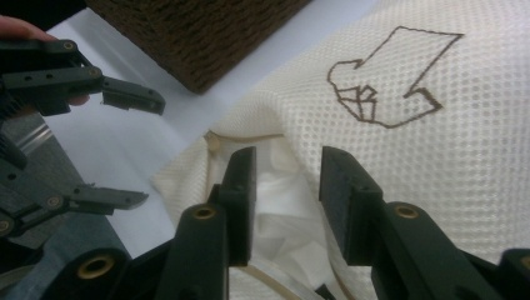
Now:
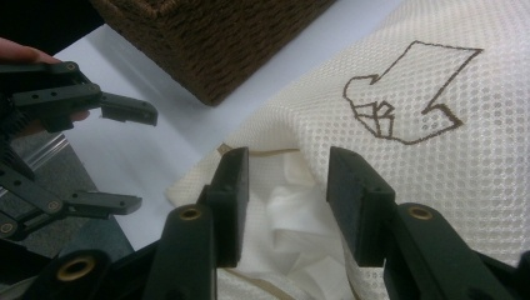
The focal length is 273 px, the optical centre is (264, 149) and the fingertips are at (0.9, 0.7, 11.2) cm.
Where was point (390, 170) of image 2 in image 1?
[372, 153]
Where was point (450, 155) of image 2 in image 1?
[430, 138]
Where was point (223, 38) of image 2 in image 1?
[209, 23]
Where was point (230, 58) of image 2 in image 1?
[217, 44]
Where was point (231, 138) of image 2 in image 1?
[217, 125]
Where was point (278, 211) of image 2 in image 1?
[263, 196]
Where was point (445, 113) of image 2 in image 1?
[426, 96]
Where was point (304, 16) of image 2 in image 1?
[292, 4]
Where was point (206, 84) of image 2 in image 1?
[193, 70]
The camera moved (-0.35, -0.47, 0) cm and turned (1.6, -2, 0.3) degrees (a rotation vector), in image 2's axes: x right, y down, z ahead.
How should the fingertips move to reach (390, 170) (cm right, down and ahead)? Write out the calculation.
Same point in image 1: (372, 153)
Lens distortion: small
Corrected for the turn = (372, 153) rotated by (-1.6, 2, -0.3) degrees = (383, 160)
Disparity in y = 160 - 170 = -10 px
Pixels from centre = 160 - 149 = 11 px
Depth = (focal length × move down - pixels from centre × move ahead) / disparity = (273 × (-0.47) - 11 × 0) / (-10) = (-128.31 - 0) / (-10) = -128.31 / (-10) = 12.8 cm
Right of the camera = (x - centre x) × depth / focal length = (390 - 264) × 12.8 / 273 = 5.9 cm
Down from the camera = (y - centre y) × depth / focal length = (170 - 149) × 12.8 / 273 = 1.0 cm
Offset = (right, down, depth) - fingertips = (5.9, 1.0, 12.8) - (0.9, 0.7, 11.2) = (5.0, 0.3, 1.6) cm
Between the fingers? no
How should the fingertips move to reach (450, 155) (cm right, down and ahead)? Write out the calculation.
Same point in image 1: (430, 138)
Lens distortion: small
Corrected for the turn = (430, 138) rotated by (-1.6, 2, -0.3) degrees = (443, 145)
Disparity in y = 145 - 155 = -10 px
Pixels from centre = 145 - 149 = -4 px
Depth = (focal length × move down - pixels from centre × move ahead) / disparity = (273 × (-0.47) - (-4) × 0) / (-10) = (-128.31 - 0) / (-10) = -128.31 / (-10) = 12.8 cm
Right of the camera = (x - centre x) × depth / focal length = (450 - 264) × 12.8 / 273 = 8.7 cm
Down from the camera = (y - centre y) × depth / focal length = (155 - 149) × 12.8 / 273 = 0.3 cm
Offset = (right, down, depth) - fingertips = (8.7, 0.3, 12.8) - (0.9, 0.7, 11.2) = (7.8, -0.4, 1.6) cm
Between the fingers? no
